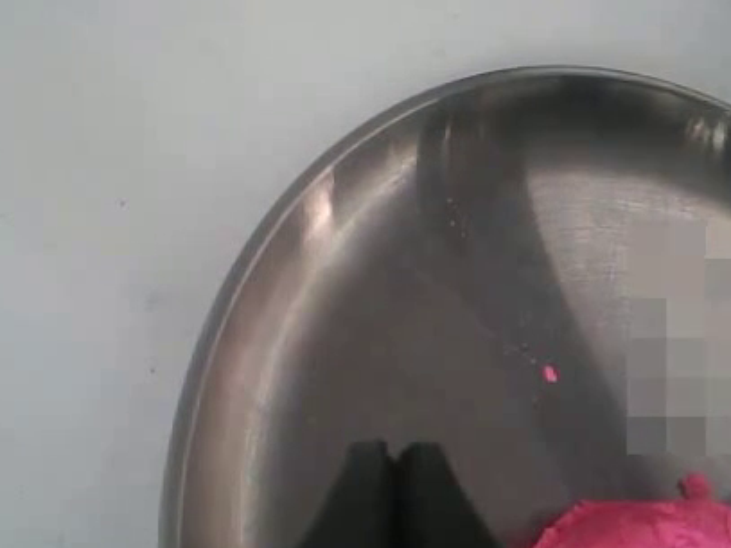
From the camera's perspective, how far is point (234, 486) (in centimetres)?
18.9

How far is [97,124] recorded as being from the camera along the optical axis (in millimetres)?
214

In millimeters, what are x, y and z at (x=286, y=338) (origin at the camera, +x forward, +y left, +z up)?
(206, 18, -15)

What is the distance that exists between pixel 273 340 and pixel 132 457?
0.040 m

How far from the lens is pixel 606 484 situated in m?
0.221

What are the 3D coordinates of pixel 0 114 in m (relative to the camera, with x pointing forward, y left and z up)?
(0.208, 0.084, 0.037)

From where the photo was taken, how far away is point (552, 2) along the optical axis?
11.18 inches

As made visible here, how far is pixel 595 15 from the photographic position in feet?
0.946

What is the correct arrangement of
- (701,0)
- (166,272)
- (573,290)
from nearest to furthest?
(166,272) < (573,290) < (701,0)

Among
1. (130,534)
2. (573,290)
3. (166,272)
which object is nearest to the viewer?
(130,534)

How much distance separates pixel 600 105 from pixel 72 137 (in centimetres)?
14.7

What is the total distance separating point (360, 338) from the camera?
0.214m

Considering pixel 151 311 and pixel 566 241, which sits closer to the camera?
pixel 151 311

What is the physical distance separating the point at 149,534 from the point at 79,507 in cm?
1.5

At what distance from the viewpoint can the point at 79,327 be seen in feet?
0.631

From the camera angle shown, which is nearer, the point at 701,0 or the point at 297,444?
the point at 297,444

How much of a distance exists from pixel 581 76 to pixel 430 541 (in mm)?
195

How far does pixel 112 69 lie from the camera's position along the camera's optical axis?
0.731ft

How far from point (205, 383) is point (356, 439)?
1.46 inches

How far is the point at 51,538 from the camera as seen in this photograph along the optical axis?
0.174 meters

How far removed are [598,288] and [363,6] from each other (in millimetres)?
106

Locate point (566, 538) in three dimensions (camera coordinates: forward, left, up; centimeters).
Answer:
(19.5, -4.4, -5.8)

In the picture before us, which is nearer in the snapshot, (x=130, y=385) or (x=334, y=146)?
(x=130, y=385)
